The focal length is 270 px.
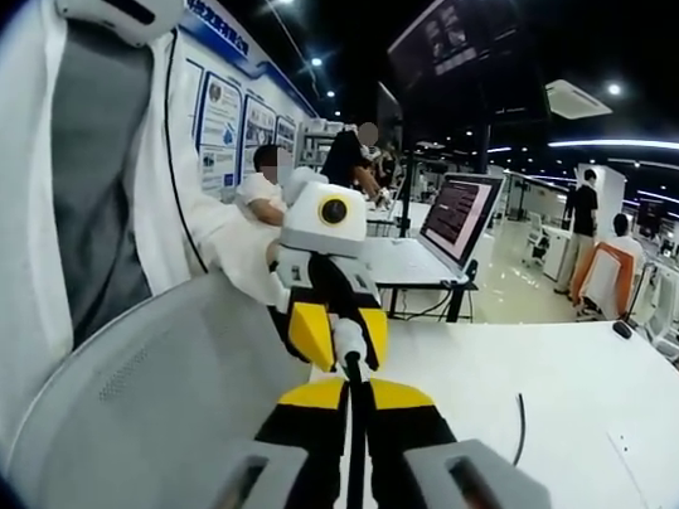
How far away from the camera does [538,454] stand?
23.5cm

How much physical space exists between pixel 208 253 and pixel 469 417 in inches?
18.36

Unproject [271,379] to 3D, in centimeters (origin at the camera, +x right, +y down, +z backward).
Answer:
(-10.4, 18.5, -35.6)

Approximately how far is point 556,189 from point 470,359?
553.6 cm

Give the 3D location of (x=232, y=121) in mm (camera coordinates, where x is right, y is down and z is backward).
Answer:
(-1032, -1255, -2153)

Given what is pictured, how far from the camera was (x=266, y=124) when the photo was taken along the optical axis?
2.85m

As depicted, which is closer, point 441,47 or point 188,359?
point 188,359

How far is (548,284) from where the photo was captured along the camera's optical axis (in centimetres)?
289.3

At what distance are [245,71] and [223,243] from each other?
2718 mm

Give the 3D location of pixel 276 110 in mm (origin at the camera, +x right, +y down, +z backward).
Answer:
(-852, -1882, -3052)

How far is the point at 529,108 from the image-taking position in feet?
1.08

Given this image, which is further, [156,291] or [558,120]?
[558,120]

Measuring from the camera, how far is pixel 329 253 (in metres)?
0.23

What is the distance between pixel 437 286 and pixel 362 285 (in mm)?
385

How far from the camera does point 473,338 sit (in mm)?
577

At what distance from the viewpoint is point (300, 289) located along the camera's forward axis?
0.19 metres

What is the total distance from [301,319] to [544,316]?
2860 millimetres

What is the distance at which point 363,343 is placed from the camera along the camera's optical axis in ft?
0.49

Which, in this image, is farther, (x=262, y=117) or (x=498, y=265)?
(x=498, y=265)

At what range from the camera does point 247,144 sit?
2506mm

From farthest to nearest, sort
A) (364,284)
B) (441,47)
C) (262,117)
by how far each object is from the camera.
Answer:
(262,117), (441,47), (364,284)

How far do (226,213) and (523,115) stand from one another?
0.52 meters

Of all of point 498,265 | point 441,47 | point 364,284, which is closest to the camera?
point 364,284
